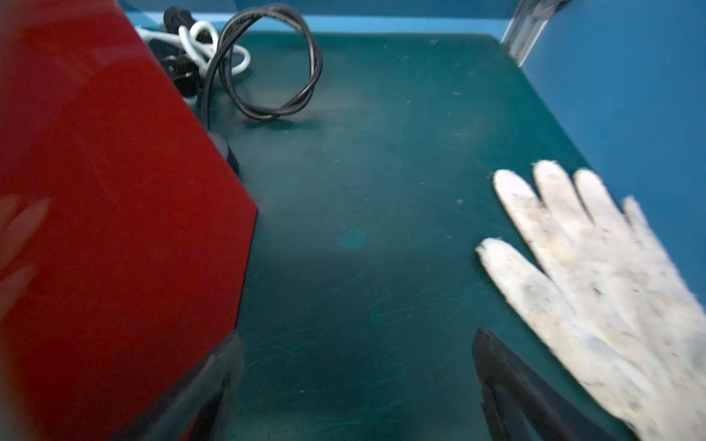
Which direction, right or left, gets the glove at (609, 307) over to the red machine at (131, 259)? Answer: left
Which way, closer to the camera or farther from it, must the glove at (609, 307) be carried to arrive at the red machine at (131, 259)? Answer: closer
